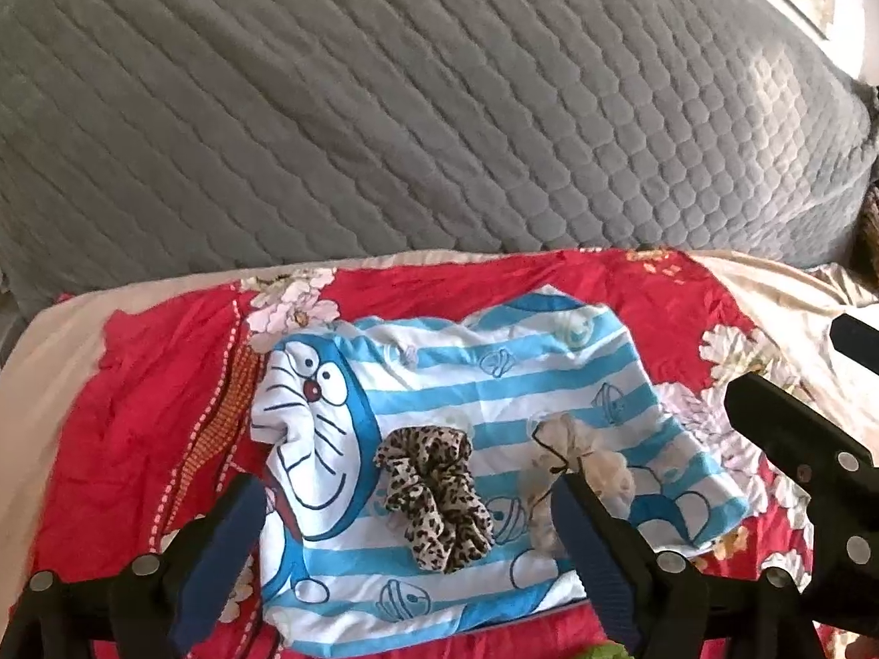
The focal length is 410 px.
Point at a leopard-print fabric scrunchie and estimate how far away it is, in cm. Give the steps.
Pixel: (436, 500)
Opposite edges: (390, 511), (475, 486)
Size in pixels = sqrt((475 - 390)**2 + (511 - 486)**2) = 89 px
True size ~ 5.9 cm
Distance from the camera = focal length * true size / size in pixels = 410 * 5.9 / 89 = 27.2 cm
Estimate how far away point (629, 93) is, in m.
0.429
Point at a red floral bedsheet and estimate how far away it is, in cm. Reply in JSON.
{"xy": [152, 389], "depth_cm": 33.6}
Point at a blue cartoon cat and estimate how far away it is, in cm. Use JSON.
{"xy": [330, 453], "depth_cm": 30.9}
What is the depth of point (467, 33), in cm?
37.1
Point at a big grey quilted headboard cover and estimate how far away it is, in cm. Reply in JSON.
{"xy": [352, 108], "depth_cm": 41.0}
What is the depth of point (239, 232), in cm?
47.8
